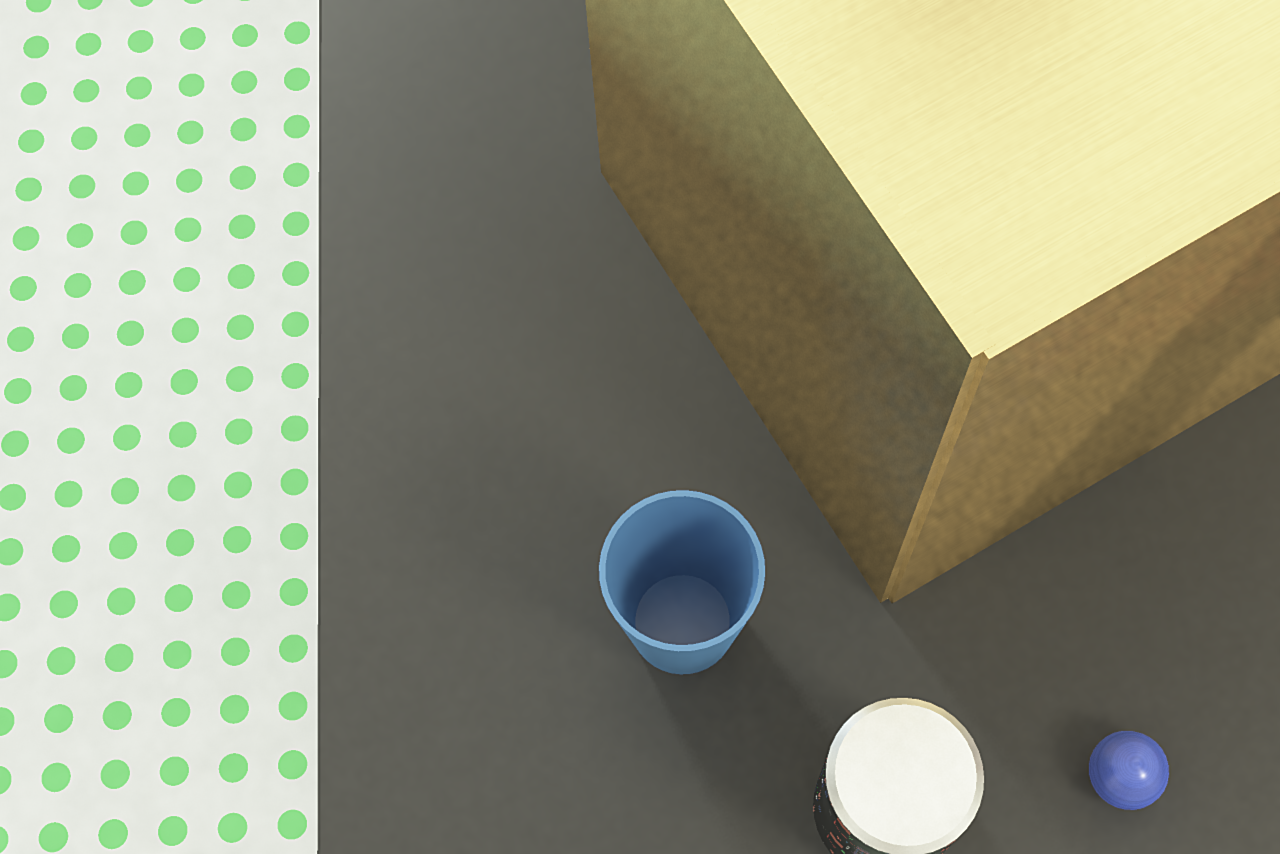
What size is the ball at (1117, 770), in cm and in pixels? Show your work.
True size ≈ 3.9 cm
Edges: (1089, 770), (1168, 770)
Apparent size = 1168 - 1089 = 79 px
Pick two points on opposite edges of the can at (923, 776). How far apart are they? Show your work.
True size ≈ 7.6 cm
Edges: (819, 776), (983, 776)
Apparent size = 983 - 819 = 164 px
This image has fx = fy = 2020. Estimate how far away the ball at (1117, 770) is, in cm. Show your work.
Distance = focal length · true size / apparent size = 2020 · 3.9 / 79 = 99.7 cm
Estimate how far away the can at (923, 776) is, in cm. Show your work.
Distance = focal length · true size / apparent size = 2020 · 7.6 / 164 = 93.6 cm
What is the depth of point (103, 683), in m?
1.99
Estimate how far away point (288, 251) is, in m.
2.14
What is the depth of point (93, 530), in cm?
204.2
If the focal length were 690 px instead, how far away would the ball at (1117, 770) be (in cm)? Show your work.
Distance = focal length · true size / apparent size = 690 · 3.9 / 79 = 34.1 cm
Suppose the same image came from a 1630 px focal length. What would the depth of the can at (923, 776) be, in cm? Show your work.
Distance = focal length · true size / apparent size = 1630 · 7.6 / 164 = 75.5 cm
